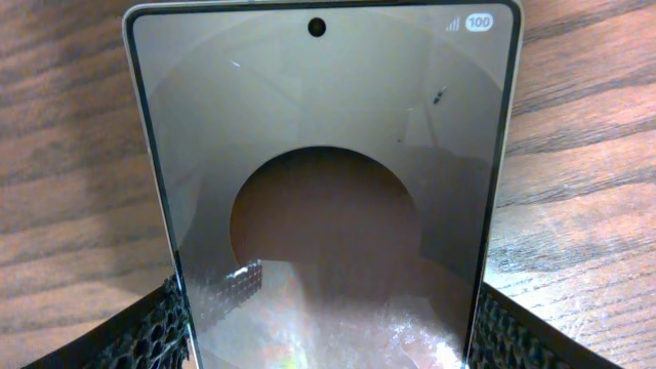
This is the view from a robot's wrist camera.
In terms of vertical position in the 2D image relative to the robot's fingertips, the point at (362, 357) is further down.
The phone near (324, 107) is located 5.7 centimetres from the end effector's fingertips.
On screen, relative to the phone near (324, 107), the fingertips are lower.
